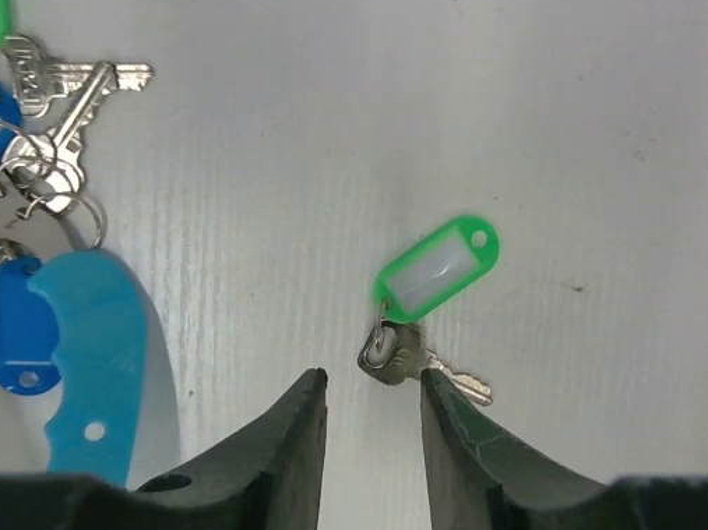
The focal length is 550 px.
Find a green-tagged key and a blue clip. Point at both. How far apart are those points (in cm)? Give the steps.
Green-tagged key: pixel (447, 260), depth ≈ 19.1 cm
Blue clip: pixel (23, 318), depth ≈ 17.9 cm
Gap in the image plane ≈ 14.4 cm
Depth gap = 19.1 − 17.9 = 1.2 cm
Total distance = √(gap in the image plane² + depth gap²) = √(14.4² + 1.2²) = 14.4 cm
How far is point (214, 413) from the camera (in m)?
0.198
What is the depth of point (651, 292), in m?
0.198
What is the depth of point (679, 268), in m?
0.196
